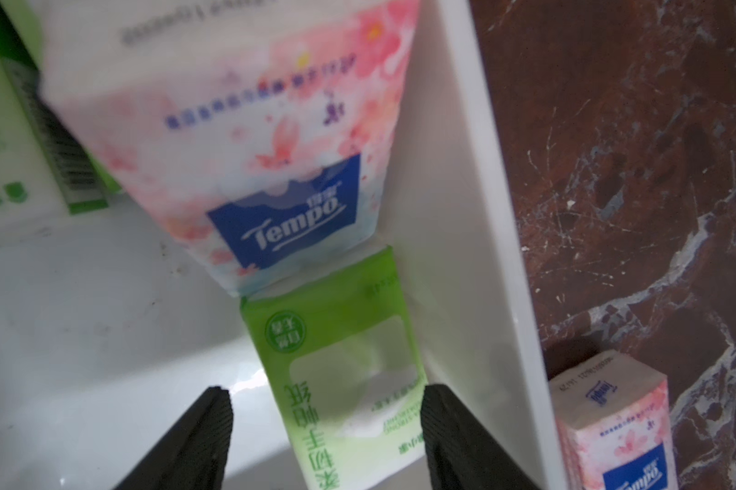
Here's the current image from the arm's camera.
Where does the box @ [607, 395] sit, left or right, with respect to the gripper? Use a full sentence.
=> Relative to the gripper, the box @ [607, 395] is on the right.
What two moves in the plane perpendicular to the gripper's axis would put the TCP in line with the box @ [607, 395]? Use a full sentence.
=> To center the box @ [607, 395] on the tool axis, the gripper moves 13 cm right and 4 cm down.
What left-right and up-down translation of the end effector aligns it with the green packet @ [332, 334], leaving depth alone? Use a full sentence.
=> In the plane normal to the approach direction, the tool must move to align with the green packet @ [332, 334] by 0 cm right and 2 cm up.
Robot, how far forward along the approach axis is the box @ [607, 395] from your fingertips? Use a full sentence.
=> Depth-wise, along the approach, the box @ [607, 395] lies in front of the fingers by 3 cm.
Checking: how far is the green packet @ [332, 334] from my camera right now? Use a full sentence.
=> The range from the camera to the green packet @ [332, 334] is 9 cm.
